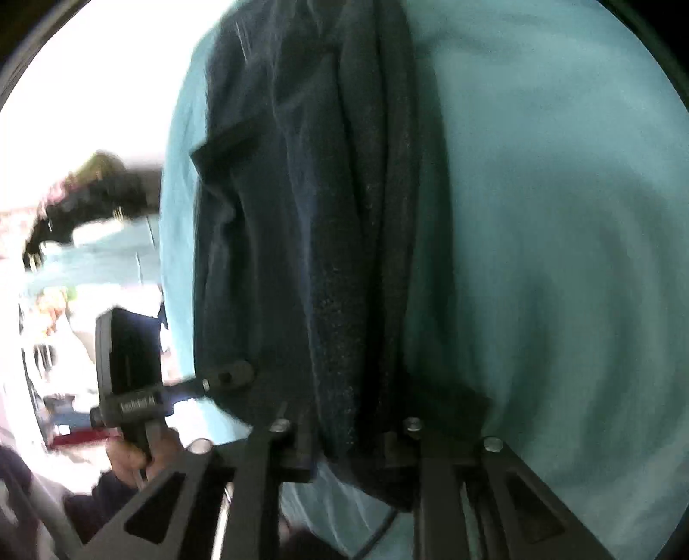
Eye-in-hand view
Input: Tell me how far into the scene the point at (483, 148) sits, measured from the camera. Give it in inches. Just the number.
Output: 3.1
